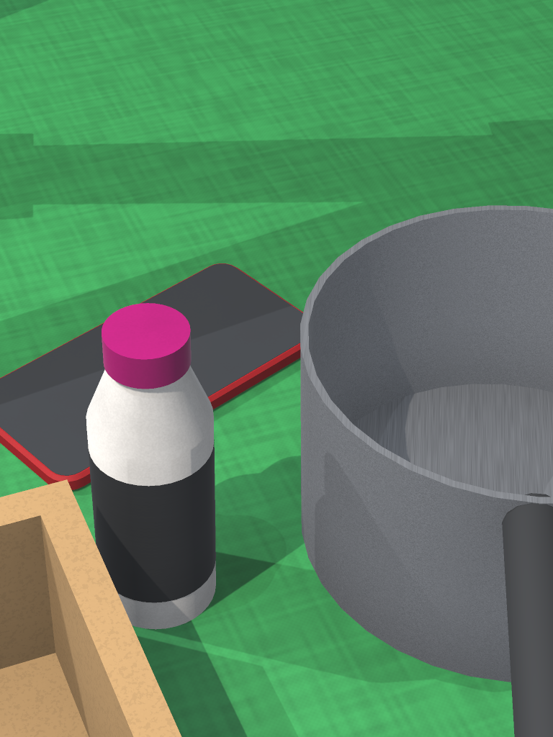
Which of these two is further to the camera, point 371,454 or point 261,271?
point 261,271

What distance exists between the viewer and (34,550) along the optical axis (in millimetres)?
586

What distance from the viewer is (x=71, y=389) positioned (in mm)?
727

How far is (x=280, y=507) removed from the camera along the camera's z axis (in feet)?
2.252

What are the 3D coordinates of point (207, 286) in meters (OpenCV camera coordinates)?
(-0.032, -0.038, 0.783)

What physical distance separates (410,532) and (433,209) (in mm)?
296

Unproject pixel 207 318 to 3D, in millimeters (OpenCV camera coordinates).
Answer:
(-31, -23, 765)

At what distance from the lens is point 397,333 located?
27.83 inches

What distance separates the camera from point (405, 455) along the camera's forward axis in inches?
27.75

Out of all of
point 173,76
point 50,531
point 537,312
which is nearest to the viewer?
point 50,531

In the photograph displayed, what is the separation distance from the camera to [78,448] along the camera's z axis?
0.699 m

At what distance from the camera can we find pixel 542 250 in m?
0.693

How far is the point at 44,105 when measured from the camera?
91.5 cm

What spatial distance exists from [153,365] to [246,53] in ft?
1.432

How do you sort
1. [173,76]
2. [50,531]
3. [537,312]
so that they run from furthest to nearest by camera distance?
[173,76] → [537,312] → [50,531]

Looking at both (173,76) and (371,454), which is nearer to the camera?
(371,454)

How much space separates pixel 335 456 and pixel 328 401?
21mm

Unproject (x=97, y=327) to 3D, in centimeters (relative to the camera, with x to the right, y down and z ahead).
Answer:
(-8.0, -1.8, 75.9)

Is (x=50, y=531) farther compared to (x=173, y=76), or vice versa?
(x=173, y=76)

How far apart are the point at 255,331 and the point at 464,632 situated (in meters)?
0.203

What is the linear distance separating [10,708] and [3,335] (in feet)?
0.704

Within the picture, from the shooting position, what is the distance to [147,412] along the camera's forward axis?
0.573m

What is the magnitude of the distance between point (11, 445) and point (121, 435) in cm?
13.8
